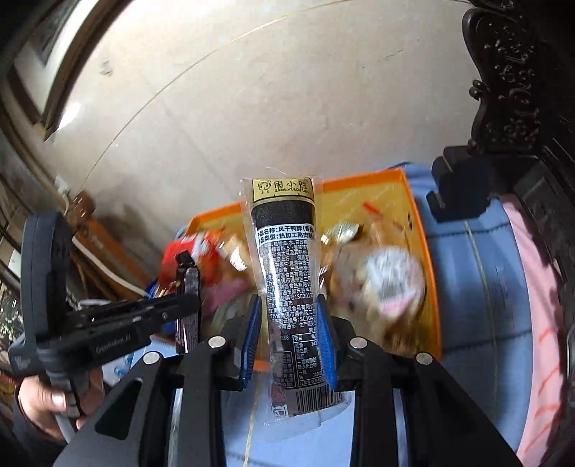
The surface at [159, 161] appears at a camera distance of 35.7 cm.
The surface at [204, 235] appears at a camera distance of 28.5 cm.
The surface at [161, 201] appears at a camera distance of 45.6 cm.
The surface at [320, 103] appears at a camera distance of 25.2 cm.
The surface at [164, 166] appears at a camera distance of 36.7 cm.
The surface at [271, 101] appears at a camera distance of 25.6 cm.
